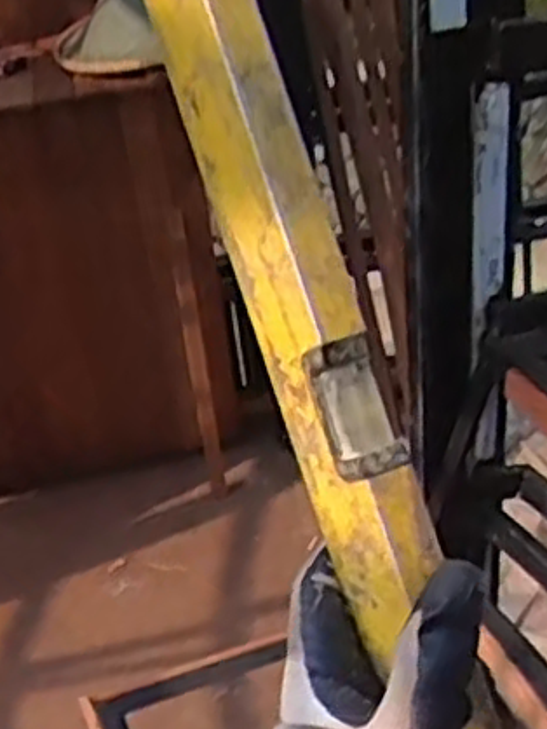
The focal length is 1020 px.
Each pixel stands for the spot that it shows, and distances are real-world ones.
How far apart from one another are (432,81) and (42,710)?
1.222 metres

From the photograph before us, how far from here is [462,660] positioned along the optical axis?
1.103 ft

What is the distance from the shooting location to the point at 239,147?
366 millimetres

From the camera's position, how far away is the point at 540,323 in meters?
1.083

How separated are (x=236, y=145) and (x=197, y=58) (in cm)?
3.7

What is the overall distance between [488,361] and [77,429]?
113.3 cm

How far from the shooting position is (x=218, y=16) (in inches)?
14.25

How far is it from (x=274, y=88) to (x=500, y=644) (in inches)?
33.06

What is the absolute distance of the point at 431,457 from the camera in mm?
1193

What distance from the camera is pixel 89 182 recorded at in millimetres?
1791

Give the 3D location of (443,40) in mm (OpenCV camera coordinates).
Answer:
(152, -288, 935)

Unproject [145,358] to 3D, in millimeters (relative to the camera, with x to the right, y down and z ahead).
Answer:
(-246, -10, 1968)

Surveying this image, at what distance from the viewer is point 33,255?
1869 mm

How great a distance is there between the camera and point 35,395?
79.34 inches

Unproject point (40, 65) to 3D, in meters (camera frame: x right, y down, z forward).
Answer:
(-0.423, -0.541, 1.887)

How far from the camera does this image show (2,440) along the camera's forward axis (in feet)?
6.771

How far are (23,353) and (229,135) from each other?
1.684 metres
